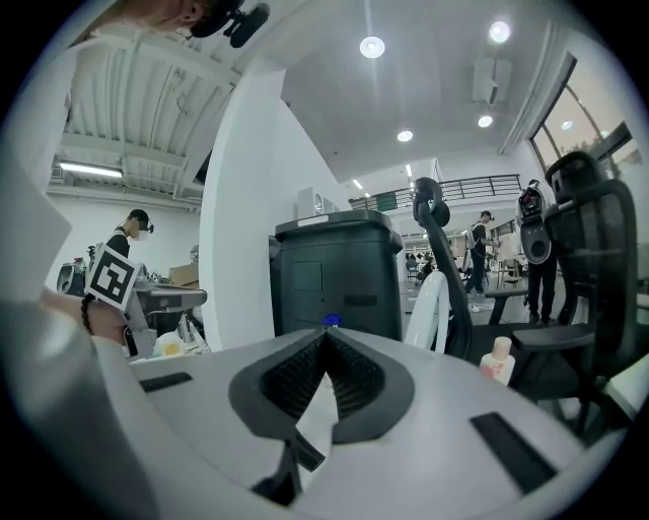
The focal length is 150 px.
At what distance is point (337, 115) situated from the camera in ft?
11.432

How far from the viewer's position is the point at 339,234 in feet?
1.923

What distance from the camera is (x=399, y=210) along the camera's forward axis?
522.9 cm

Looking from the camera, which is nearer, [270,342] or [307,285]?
[270,342]

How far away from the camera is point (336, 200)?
3143 millimetres

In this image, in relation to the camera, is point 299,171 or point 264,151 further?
point 299,171

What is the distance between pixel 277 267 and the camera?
988mm

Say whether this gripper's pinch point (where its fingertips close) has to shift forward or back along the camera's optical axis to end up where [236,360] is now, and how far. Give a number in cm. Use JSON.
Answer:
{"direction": "back", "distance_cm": 4.6}

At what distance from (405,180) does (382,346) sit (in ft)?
22.110

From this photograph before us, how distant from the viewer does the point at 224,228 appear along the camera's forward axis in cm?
48.6

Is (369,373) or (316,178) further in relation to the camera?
(316,178)

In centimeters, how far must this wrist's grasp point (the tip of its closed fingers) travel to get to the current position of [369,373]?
5.1

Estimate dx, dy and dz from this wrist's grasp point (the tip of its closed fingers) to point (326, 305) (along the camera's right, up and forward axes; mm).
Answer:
(2, -146, 487)

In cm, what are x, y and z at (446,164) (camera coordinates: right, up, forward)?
(430.2, 328.3, 421.9)

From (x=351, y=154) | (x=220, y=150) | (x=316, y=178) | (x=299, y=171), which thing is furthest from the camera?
(x=351, y=154)

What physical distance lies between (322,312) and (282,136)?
8.473ft

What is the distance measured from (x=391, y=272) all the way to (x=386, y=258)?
0.197 feet

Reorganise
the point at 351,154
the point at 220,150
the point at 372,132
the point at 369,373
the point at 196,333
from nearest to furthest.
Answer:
the point at 369,373
the point at 220,150
the point at 196,333
the point at 372,132
the point at 351,154

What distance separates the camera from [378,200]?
585.0cm

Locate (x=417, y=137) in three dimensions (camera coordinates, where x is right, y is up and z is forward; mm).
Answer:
(2956, 3859, 3882)

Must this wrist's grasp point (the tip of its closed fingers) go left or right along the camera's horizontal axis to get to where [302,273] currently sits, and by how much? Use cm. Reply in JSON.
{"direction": "left", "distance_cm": 9.8}

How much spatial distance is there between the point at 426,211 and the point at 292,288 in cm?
60.2

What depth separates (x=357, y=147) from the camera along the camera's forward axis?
467.5 centimetres

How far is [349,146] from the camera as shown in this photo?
466.3cm

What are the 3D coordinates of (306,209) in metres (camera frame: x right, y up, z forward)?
(-0.282, 0.628, 2.061)

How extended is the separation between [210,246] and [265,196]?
1.063ft

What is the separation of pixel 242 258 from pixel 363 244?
0.459 meters
